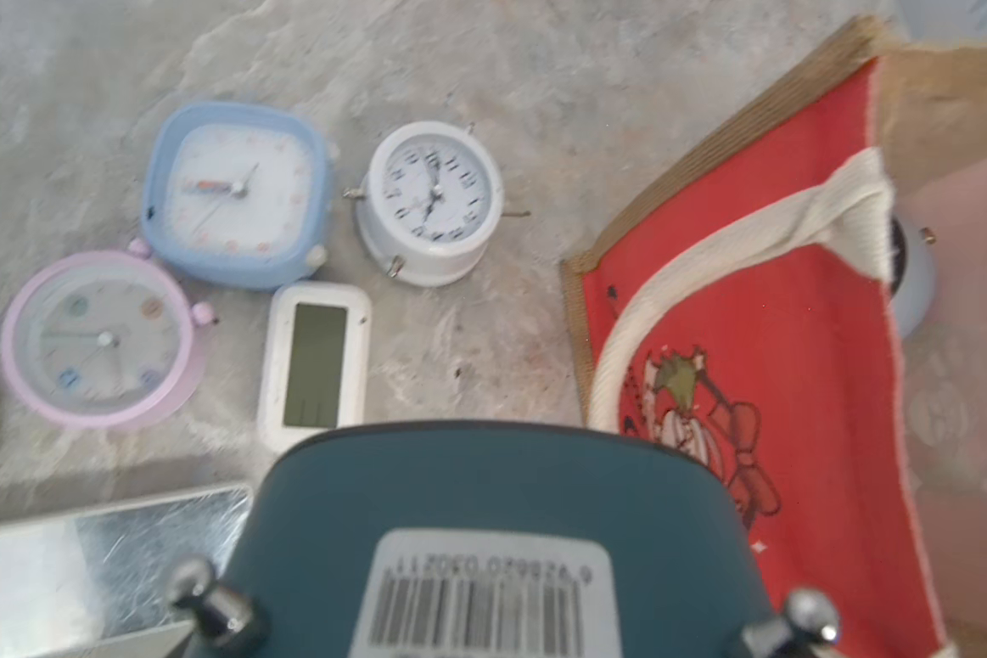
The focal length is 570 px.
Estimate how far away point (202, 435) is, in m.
0.32
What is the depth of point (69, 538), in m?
0.27
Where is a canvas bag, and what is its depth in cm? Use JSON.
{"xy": [730, 326], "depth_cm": 24.0}
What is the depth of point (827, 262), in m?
0.19
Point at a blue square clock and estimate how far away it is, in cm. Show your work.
Position in the image: (238, 184)
Edge pixels: (144, 188), (327, 202)
Apparent size = sqrt((327 - 144)^2 + (202 - 188)^2) = 184 px
Physical size ≈ 9.3 cm
Depth = focal length * physical size / apparent size = 570 * 9.3 / 184 = 28.8 cm
